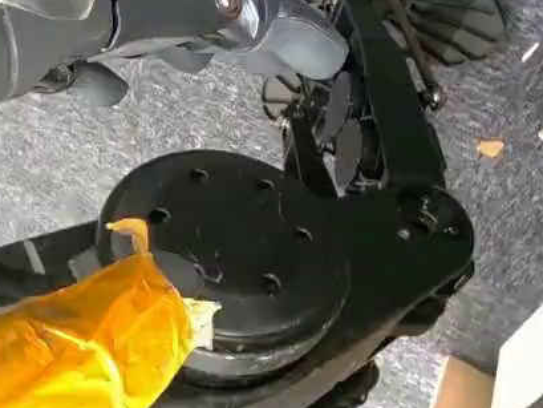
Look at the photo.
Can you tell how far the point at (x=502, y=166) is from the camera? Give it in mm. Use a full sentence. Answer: In camera coordinates, the point at (x=502, y=166) has a depth of 899 millimetres.
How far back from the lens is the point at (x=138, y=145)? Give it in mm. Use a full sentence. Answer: Measured from the camera, the point at (x=138, y=145) is 1202 millimetres away.
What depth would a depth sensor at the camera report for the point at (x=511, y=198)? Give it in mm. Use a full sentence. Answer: The point at (x=511, y=198) has a depth from the camera of 928 millimetres.
